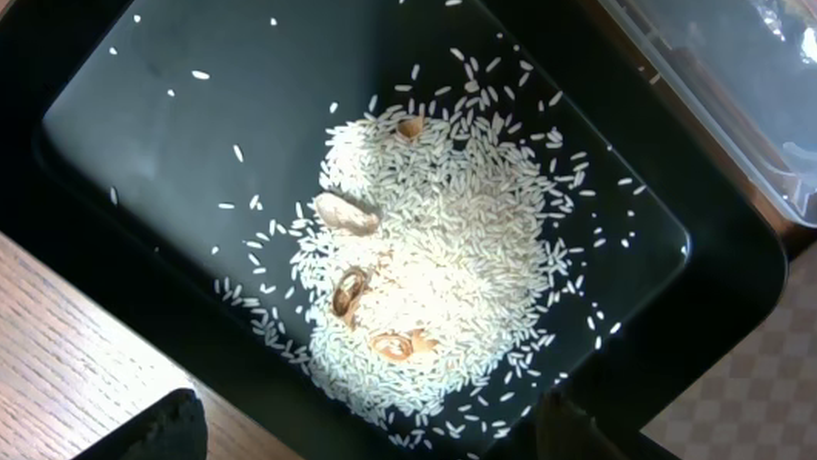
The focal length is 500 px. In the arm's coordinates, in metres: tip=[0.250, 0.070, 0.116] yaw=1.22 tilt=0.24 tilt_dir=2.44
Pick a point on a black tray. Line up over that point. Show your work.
Black tray: at (30, 167)
Where the gripper would land: (341, 251)
Error right in the image ~ -0.125 m
Error up in the image ~ 0.035 m
Image right, in the arm's axes = (cos(yaw), sin(yaw)) = (cos(1.22), sin(1.22)) = (0.344, 0.939)
Image up, in the arm's axes = (-sin(yaw), cos(yaw)) = (-0.939, 0.344)
Move = error right * image right + error up * image up = -0.125 * (0.344, 0.939) + 0.035 * (-0.939, 0.344) = (-0.076, -0.105) m
Goal = tip + move = (0.250, 0.070) + (-0.076, -0.105) = (0.174, -0.035) m
Length of the move = sqrt((-0.076)**2 + (-0.105)**2) = 0.130 m
Lined up before the move (within 0.02 m)? 0.130 >= 0.02, so no
